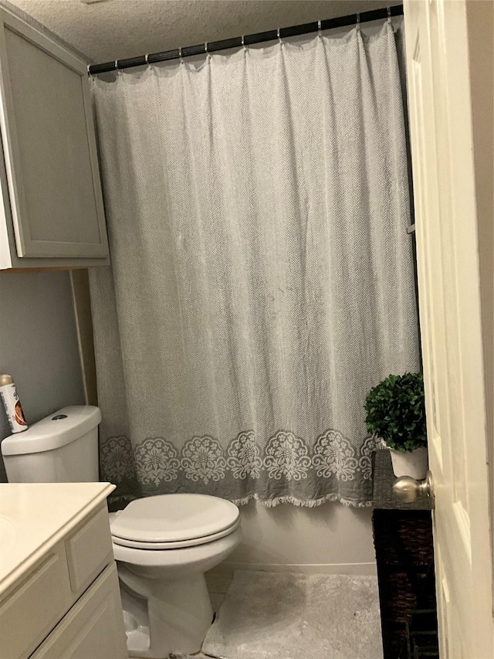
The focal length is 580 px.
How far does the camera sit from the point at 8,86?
5.56 ft

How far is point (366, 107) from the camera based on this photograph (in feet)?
6.82

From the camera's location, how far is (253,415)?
7.55 feet

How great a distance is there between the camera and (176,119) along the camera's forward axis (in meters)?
2.24

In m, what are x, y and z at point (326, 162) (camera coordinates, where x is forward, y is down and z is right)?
(2.12, -0.61, 0.29)

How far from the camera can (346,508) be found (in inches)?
91.7

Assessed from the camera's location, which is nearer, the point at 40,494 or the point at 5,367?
the point at 40,494

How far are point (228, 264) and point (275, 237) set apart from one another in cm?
21

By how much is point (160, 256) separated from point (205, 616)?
1.35 metres

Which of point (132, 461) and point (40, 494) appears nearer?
point (40, 494)

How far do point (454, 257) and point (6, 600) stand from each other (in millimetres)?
1000

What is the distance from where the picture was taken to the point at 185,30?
228 centimetres

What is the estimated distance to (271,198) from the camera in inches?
86.7

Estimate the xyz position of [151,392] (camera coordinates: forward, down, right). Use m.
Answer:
(2.38, 0.26, -0.39)

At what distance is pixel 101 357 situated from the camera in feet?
7.97

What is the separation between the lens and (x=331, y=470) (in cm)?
228

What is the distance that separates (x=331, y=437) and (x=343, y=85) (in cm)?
131

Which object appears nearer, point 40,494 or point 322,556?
point 40,494

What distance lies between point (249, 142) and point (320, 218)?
1.30ft

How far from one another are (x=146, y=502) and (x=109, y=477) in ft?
1.34

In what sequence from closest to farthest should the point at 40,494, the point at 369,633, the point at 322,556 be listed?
the point at 40,494
the point at 369,633
the point at 322,556

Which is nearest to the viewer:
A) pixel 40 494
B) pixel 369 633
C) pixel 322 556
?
pixel 40 494

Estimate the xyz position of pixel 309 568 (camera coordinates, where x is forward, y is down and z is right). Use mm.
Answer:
(2393, 986, 256)
